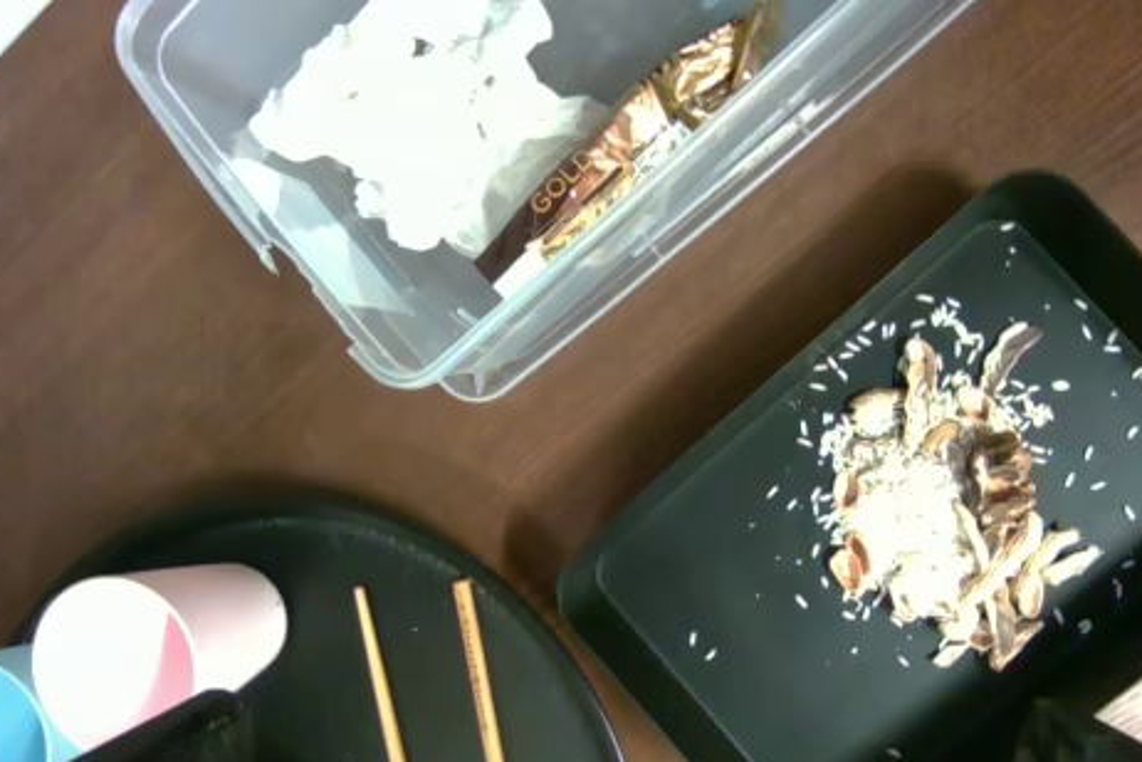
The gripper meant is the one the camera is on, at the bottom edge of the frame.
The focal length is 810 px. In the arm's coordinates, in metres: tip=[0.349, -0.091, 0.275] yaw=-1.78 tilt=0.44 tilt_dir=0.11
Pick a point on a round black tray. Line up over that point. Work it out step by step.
Round black tray: pixel (325, 545)
Spot straight below the gripper: (719, 510)
Offset right in the picture ≈ -0.195 m
Offset up in the picture ≈ -0.021 m
Picture right, in the arm's axes = (cos(yaw), sin(yaw)) = (cos(-1.78), sin(-1.78)) = (-0.208, -0.978)
Picture up, in the arm's axes = (-sin(yaw), cos(yaw)) = (0.978, -0.208)
Move = offset right × picture right + offset up × picture up = -0.195 × (-0.208, -0.978) + (-0.021) × (0.978, -0.208) = (0.020, 0.195) m
Goal = tip + move = (0.349, -0.091) + (0.020, 0.195) = (0.369, 0.104) m
Distance to move = √(0.020² + 0.195²) = 0.196 m
Lined up already (within 0.02 m)? 0.196 ≥ 0.02, so no
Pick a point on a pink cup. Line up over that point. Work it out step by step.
Pink cup: pixel (166, 634)
Spot straight below the gripper: (719, 510)
Offset right in the picture ≈ -0.240 m
Offset up in the picture ≈ -0.054 m
Picture right, in the arm's axes = (cos(yaw), sin(yaw)) = (cos(-1.78), sin(-1.78)) = (-0.208, -0.978)
Picture up, in the arm's axes = (-sin(yaw), cos(yaw)) = (0.978, -0.208)
Move = offset right × picture right + offset up × picture up = -0.240 × (-0.208, -0.978) + (-0.054) × (0.978, -0.208) = (-0.003, 0.246) m
Goal = tip + move = (0.349, -0.091) + (-0.003, 0.246) = (0.346, 0.155) m
Distance to move = √((-0.003)² + 0.246²) = 0.246 m
Lined up already (within 0.02 m)? 0.246 ≥ 0.02, so no
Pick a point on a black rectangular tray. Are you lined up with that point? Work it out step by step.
Black rectangular tray: pixel (846, 740)
Spot straight below the gripper: (719, 510)
Offset right in the picture ≈ 0.059 m
Offset up in the picture ≈ -0.105 m
Picture right, in the arm's axes = (cos(yaw), sin(yaw)) = (cos(-1.78), sin(-1.78)) = (-0.208, -0.978)
Picture up, in the arm's axes = (-sin(yaw), cos(yaw)) = (0.978, -0.208)
Move = offset right × picture right + offset up × picture up = 0.059 × (-0.208, -0.978) + (-0.105) × (0.978, -0.208) = (-0.115, -0.036) m
Goal = tip + move = (0.349, -0.091) + (-0.115, -0.036) = (0.234, -0.127) m
Distance to move = √((-0.115)² + (-0.036)²) = 0.121 m
Lined up (within 0.02 m)? 0.121 ≥ 0.02, so no
